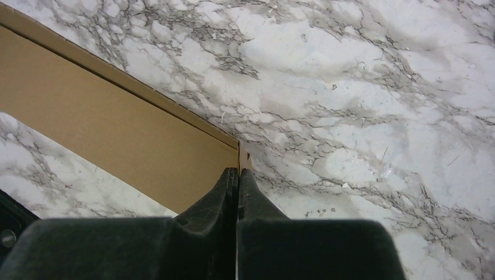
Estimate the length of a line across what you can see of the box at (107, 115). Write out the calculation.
Actual size ≈ 7.4 cm
Edges: (83, 157), (130, 76)
Size in the image = sqrt((130 - 83)^2 + (157 - 76)^2) = 94 px
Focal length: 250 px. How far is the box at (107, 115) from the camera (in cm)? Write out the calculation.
Distance = focal length * actual size / size in the image = 250 * 7.4 / 94 = 19.7 cm
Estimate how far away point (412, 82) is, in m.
0.325
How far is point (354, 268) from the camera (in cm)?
2.9
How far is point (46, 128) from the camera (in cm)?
20.5
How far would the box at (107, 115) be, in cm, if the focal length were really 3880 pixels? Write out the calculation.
Distance = focal length * actual size / size in the image = 3880 * 7.4 / 94 = 305.4 cm
